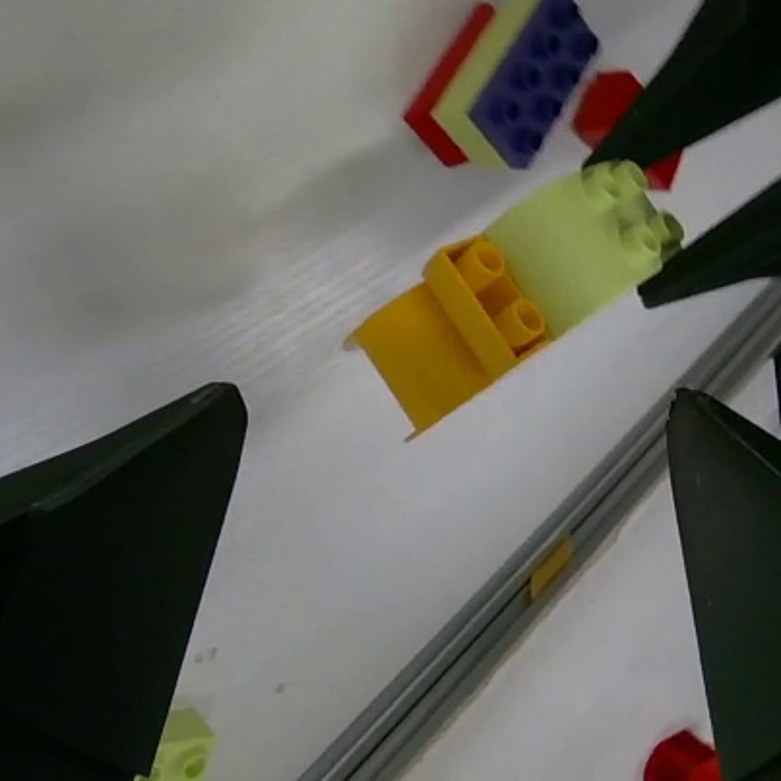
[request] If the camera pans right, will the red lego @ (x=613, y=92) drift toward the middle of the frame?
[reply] Yes
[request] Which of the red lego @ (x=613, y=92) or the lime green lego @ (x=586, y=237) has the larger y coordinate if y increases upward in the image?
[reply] The red lego
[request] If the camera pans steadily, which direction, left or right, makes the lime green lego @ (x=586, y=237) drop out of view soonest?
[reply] Left
